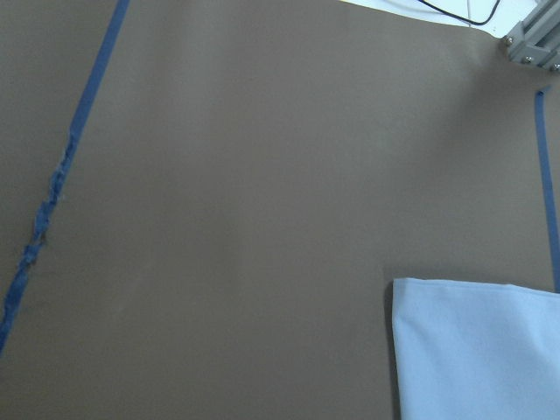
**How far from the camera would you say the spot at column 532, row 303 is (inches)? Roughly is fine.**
13 inches

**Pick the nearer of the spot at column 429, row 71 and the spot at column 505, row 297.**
the spot at column 505, row 297

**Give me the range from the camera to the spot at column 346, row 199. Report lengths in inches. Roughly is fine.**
13 inches

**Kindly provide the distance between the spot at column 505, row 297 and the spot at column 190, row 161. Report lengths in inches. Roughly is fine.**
10 inches

